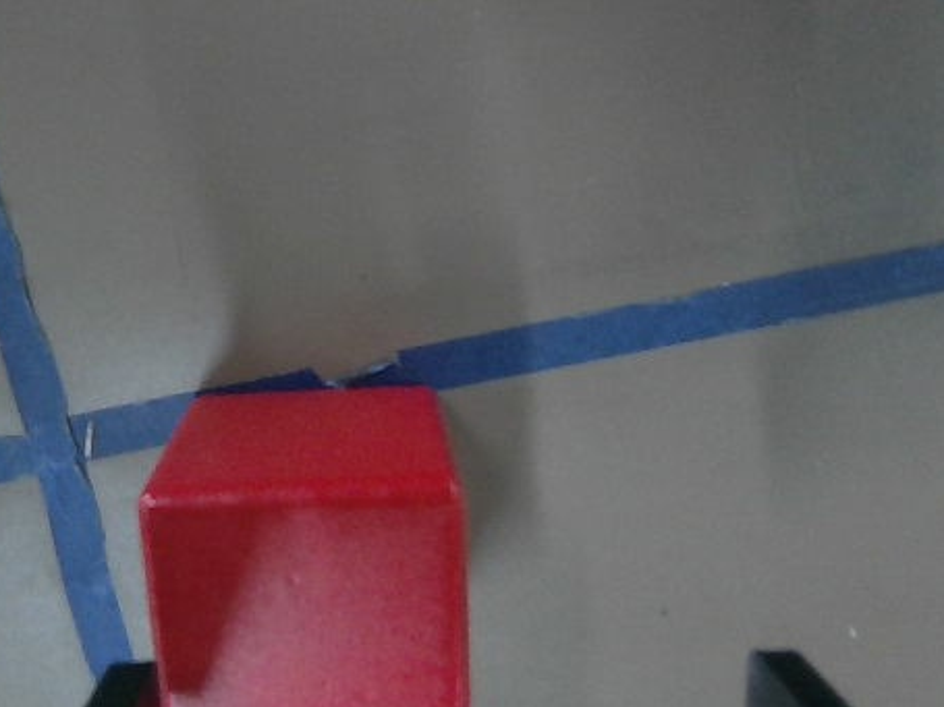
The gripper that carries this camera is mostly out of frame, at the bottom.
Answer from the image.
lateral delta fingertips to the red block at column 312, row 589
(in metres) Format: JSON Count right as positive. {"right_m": -0.021}
